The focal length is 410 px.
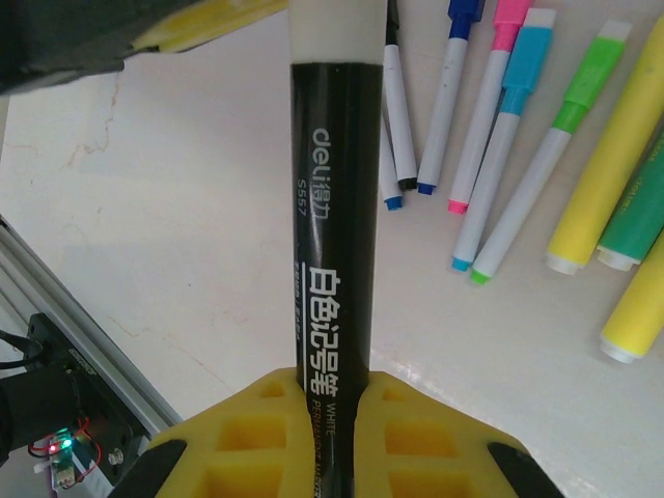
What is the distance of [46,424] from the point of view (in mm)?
355

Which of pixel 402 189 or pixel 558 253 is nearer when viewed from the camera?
pixel 558 253

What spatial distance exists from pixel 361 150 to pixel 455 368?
0.536ft

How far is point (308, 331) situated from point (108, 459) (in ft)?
1.275

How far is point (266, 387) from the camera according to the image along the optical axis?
8.2 cm

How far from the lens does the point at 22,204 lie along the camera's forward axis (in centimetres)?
44.9

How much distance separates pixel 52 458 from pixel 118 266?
0.679 ft

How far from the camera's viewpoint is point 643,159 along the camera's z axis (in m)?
0.152

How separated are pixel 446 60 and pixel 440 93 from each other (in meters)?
0.015

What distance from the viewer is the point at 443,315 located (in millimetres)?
201

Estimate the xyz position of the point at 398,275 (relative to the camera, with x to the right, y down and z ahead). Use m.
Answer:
(0.036, 0.014, 0.213)

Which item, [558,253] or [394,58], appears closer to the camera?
[558,253]

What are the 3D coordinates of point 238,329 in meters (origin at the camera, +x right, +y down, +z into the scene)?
(-0.063, 0.055, 0.278)

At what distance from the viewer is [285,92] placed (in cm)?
24.6

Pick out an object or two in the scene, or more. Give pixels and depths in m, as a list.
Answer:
- LED board (62, 446): 0.386 m
- black marker pen (332, 208): 0.065 m

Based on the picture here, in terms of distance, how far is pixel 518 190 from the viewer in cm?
17.4

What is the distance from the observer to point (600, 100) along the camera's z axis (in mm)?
161

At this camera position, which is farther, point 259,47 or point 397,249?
point 259,47
